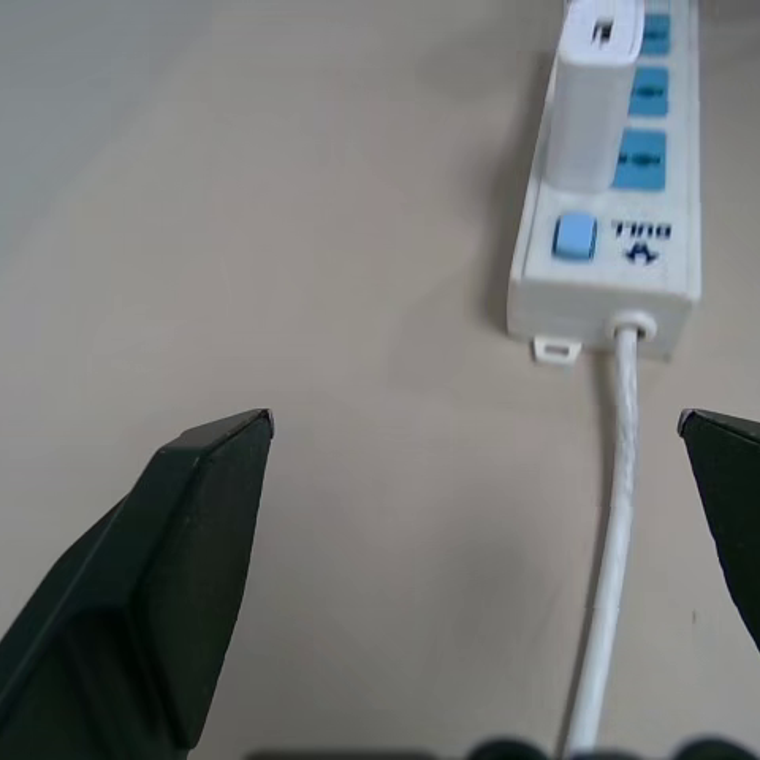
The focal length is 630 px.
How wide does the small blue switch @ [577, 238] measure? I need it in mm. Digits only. 13
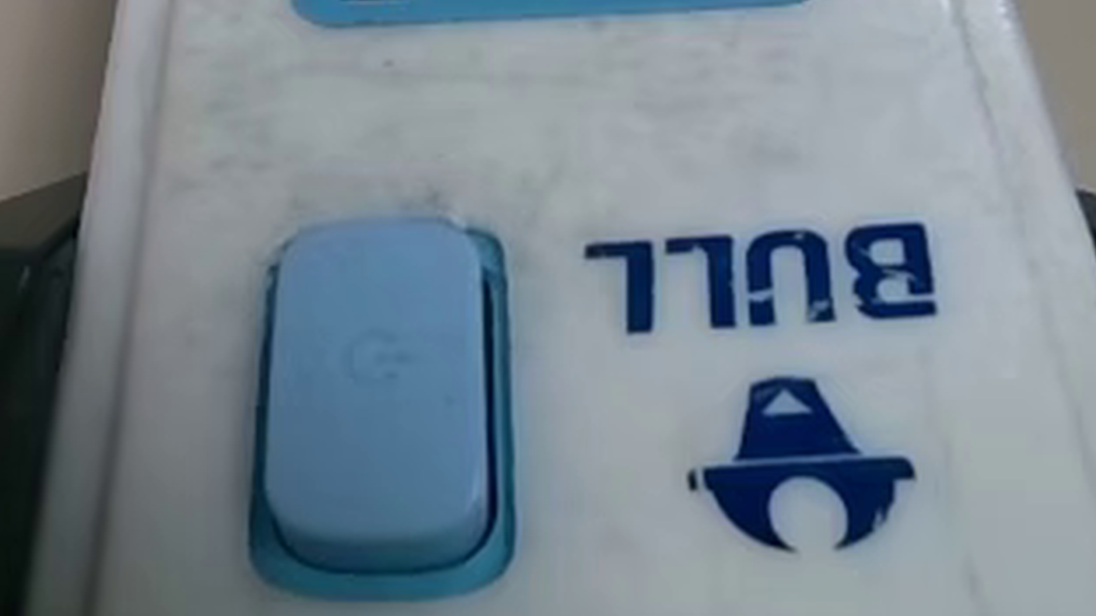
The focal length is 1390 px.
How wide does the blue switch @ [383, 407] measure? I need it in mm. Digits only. 12
